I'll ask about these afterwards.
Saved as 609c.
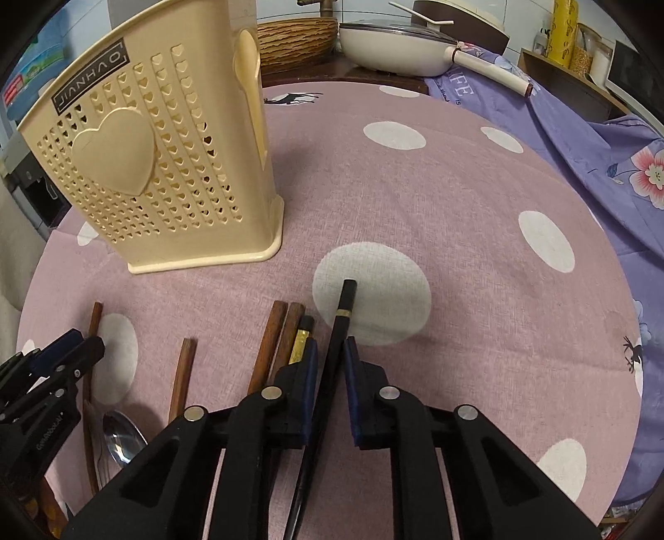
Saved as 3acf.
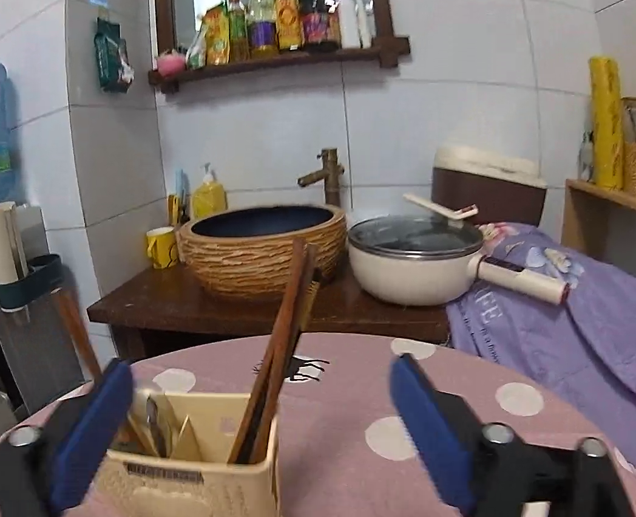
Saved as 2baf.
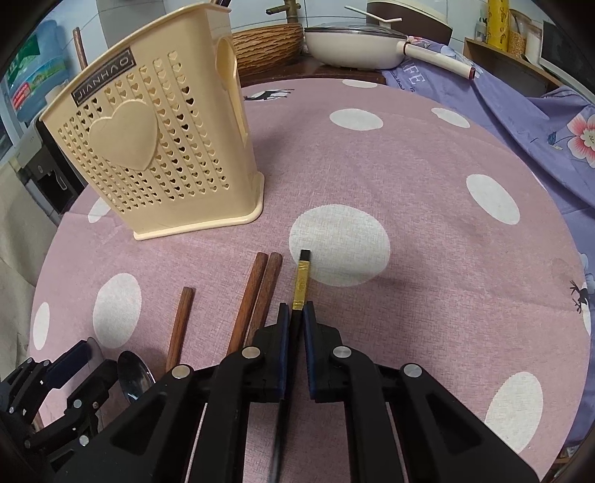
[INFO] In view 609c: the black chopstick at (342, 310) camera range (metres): 0.136
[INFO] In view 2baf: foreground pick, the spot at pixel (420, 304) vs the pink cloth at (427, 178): spot at pixel (420, 304)
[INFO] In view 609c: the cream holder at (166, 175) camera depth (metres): 0.094
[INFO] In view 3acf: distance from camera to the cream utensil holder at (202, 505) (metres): 0.194
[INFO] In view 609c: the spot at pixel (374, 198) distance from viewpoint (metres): 0.186
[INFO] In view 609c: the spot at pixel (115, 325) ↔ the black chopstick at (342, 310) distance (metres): 0.166
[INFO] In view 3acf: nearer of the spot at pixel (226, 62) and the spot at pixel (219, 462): spot at pixel (219, 462)
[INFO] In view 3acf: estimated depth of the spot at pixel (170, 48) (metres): 0.956
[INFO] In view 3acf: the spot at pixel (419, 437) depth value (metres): 0.091
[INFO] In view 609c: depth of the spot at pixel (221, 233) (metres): 0.138
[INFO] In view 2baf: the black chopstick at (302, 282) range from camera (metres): 0.135
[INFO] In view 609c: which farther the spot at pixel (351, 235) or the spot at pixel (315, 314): spot at pixel (351, 235)
